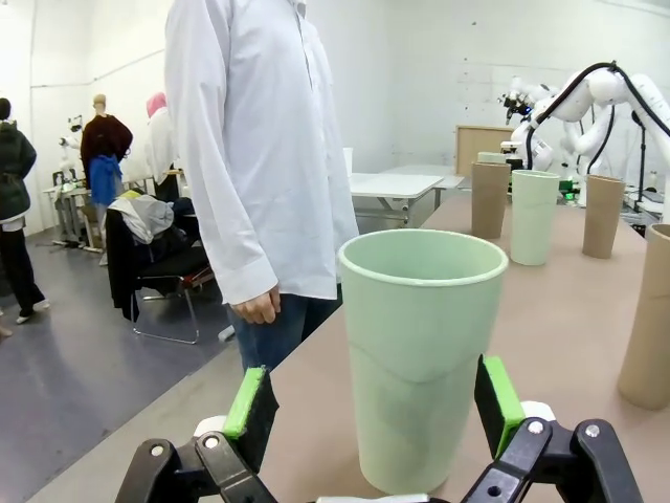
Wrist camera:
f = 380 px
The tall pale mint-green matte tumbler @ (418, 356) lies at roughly 6.3in from the camera.
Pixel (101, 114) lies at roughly 114.0in from the camera.
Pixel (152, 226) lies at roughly 86.0in from the camera.
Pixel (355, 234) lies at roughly 34.7in from the camera.
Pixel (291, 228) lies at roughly 27.5in from the camera.
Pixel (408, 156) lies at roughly 148.9in from the camera.
